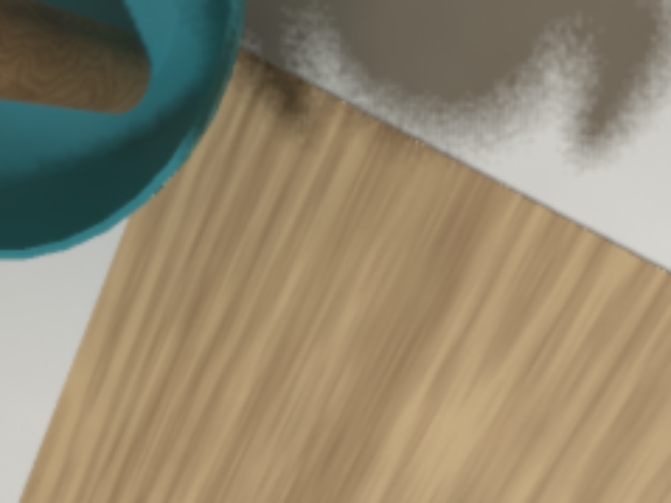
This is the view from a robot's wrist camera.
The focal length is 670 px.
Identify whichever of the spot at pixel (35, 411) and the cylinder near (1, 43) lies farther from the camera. the spot at pixel (35, 411)
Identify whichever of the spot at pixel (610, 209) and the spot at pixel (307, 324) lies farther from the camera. the spot at pixel (307, 324)
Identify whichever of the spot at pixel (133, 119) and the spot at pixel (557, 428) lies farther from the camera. the spot at pixel (133, 119)
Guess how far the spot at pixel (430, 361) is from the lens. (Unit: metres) 0.240 meters
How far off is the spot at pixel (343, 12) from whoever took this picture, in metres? 0.239 meters
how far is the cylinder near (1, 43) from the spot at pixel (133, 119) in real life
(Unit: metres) 0.068 meters
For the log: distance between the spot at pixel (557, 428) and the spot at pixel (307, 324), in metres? 0.099 meters
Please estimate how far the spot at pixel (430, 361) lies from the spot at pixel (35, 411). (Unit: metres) 0.173 meters
